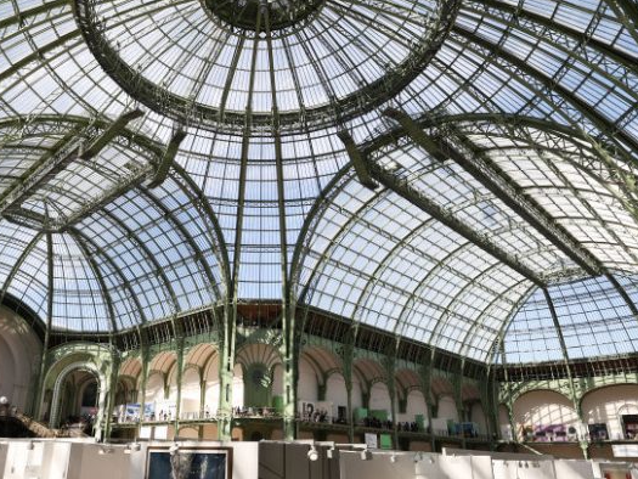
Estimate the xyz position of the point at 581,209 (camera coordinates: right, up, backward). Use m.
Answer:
(20.56, 2.29, -47.77)

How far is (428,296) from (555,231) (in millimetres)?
13852

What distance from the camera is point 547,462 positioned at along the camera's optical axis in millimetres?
21061

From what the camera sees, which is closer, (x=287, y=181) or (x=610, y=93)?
(x=610, y=93)

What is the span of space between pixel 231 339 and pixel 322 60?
76.4ft

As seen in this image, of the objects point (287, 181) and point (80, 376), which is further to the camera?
point (80, 376)

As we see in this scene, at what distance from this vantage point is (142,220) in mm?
46908

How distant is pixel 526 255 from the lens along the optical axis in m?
59.6

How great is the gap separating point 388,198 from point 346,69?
15380 mm

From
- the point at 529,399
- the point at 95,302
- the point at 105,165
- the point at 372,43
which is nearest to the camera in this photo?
the point at 372,43

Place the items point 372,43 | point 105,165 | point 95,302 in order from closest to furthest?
1. point 372,43
2. point 105,165
3. point 95,302

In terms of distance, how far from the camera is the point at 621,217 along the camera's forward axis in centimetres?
4588

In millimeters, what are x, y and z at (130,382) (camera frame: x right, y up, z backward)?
(-21156, -15971, -57958)

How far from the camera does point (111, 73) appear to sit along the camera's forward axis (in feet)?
97.1

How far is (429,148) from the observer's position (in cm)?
3612

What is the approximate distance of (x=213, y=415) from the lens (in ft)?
158

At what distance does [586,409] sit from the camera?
66.9 metres

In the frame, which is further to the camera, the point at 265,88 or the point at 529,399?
the point at 529,399

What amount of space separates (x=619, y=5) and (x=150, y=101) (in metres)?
23.4

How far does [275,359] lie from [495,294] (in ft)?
96.2

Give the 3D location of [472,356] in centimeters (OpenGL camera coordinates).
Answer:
(1786, -1423, -6893)

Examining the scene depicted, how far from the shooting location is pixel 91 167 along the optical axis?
4000 cm

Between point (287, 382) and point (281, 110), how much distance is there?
21.2 m
